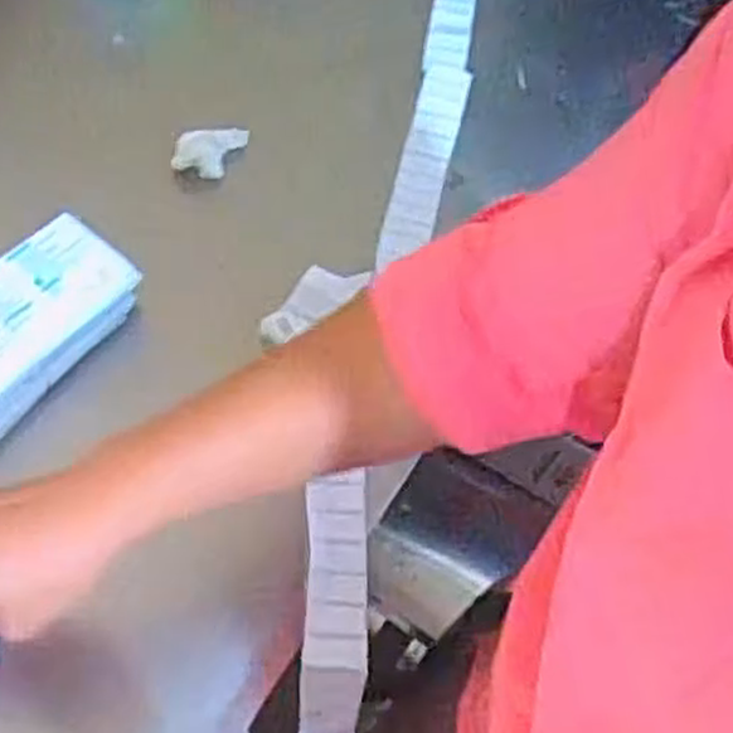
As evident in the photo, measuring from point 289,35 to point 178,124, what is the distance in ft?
0.528

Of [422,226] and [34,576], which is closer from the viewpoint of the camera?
[34,576]

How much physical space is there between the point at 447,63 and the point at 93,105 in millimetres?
399

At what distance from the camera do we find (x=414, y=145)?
76.5 cm

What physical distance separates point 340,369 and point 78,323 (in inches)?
10.14

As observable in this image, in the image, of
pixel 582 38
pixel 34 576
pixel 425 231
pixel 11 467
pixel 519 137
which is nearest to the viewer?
pixel 34 576

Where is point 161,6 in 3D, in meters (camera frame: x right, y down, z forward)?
(-0.212, -0.375, 0.918)

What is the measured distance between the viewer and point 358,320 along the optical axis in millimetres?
417

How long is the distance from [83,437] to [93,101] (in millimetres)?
476

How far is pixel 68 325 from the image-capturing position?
58.4 cm

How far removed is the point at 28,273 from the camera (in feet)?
1.892

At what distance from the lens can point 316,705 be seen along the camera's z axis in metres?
0.563

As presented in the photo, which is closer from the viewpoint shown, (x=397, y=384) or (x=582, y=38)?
(x=397, y=384)

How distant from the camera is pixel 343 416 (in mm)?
402

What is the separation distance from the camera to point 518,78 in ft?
2.843

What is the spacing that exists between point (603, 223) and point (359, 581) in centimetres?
29.6

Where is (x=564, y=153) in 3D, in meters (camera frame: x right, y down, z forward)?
(0.172, -0.192, 0.851)

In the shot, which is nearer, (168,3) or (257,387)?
(257,387)

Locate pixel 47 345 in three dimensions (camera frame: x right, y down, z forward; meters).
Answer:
(-0.203, -0.013, 0.572)

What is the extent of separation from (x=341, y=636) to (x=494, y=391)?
229 mm

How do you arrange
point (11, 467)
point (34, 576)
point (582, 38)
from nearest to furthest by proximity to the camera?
point (34, 576) < point (11, 467) < point (582, 38)

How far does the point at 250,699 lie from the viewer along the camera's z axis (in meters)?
0.527

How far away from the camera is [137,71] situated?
958 mm
